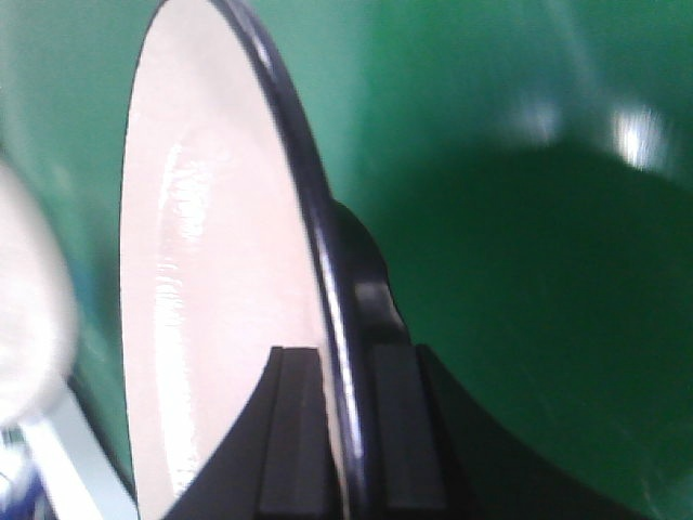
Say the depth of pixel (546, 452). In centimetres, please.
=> Around 20.9 cm
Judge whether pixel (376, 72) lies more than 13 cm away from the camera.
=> Yes
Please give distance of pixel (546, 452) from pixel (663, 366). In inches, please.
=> Around 2.2 in
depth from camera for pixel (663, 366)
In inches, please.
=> Around 7.0 in
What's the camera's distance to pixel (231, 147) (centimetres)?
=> Around 16.0 cm
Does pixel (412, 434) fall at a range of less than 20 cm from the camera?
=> Yes
